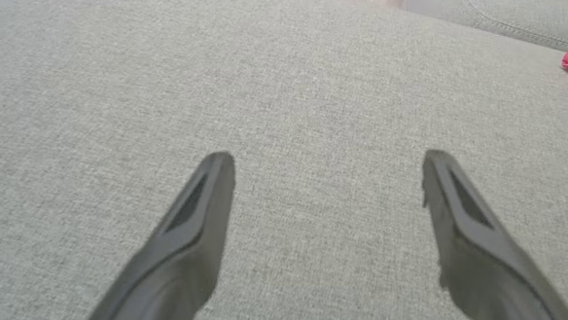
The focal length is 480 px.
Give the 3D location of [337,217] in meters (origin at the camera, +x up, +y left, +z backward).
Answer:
(-0.026, -0.025, -0.218)

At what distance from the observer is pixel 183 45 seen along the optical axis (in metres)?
0.31

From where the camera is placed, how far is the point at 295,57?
31.7 centimetres

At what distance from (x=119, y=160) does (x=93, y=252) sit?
0.05 m

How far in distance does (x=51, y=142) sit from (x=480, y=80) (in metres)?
0.28

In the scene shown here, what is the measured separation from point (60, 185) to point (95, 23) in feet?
0.50

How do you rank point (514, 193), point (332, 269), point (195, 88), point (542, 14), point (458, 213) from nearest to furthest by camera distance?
point (458, 213), point (332, 269), point (514, 193), point (195, 88), point (542, 14)

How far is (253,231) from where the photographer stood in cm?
20.9

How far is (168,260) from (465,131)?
239 mm

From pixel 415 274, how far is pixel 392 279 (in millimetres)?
11

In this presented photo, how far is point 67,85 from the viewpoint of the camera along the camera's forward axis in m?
0.27

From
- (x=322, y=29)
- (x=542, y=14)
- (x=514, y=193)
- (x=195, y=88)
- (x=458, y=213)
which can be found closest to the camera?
(x=458, y=213)

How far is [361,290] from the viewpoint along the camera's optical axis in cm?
19.5

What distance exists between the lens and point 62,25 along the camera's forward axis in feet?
1.04

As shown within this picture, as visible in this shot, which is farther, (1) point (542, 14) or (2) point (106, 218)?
(1) point (542, 14)

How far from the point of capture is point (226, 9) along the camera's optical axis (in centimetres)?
37.0

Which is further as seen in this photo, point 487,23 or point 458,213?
point 487,23

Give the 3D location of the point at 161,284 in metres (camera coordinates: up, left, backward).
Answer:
(-0.019, 0.018, -0.075)

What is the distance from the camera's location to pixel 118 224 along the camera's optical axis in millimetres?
205

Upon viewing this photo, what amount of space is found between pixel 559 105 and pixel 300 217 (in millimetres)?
226

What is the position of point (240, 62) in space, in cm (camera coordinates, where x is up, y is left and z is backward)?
(6.2, 2.7, -30.3)

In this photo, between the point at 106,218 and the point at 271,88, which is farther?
the point at 271,88

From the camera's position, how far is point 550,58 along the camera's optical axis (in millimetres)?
400
